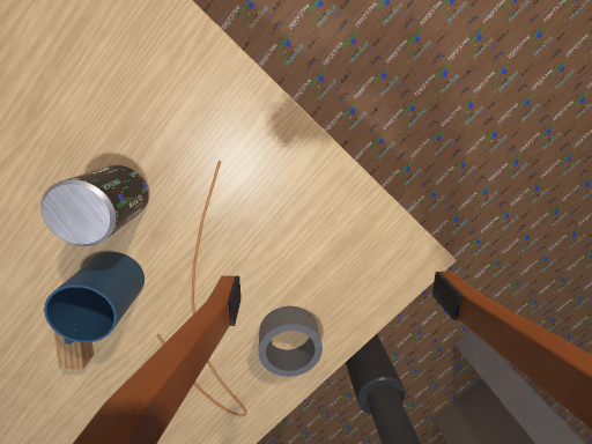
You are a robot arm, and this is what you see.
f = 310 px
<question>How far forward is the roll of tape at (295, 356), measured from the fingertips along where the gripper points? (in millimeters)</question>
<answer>It's 294 mm.</answer>
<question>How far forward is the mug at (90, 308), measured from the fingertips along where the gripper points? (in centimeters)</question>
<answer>26.0 cm or so.</answer>
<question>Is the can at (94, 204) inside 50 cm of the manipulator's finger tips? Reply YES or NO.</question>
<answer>YES</answer>
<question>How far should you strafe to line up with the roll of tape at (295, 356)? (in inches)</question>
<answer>Roughly 0.4 in left.</answer>
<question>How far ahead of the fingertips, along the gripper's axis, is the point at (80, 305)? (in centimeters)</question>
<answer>25.2 cm forward.</answer>
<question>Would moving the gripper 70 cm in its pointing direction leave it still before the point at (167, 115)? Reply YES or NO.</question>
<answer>NO</answer>
